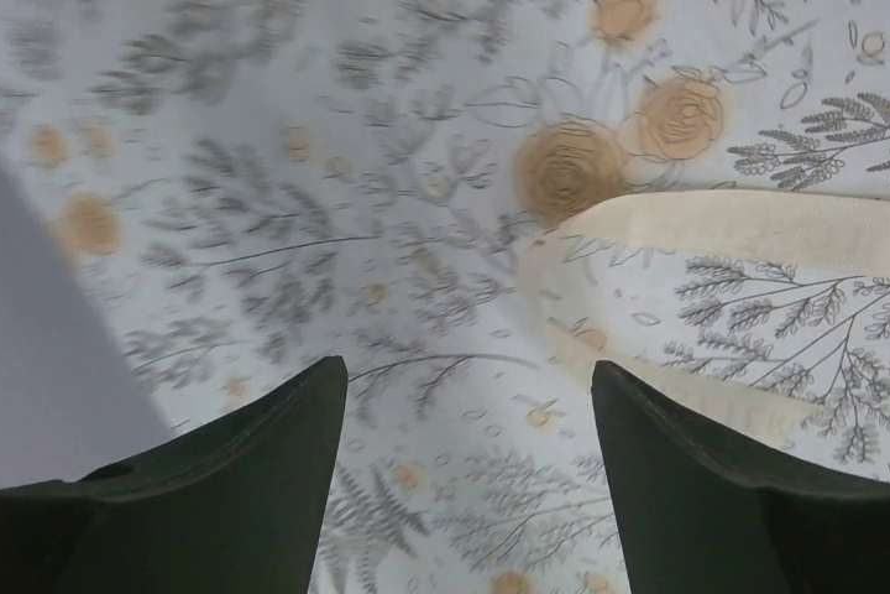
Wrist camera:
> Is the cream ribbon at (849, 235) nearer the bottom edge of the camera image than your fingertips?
No.
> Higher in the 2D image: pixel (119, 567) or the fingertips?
In the 2D image, the fingertips appear higher than pixel (119, 567).
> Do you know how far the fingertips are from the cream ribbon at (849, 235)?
I'd put it at 5.4 inches.
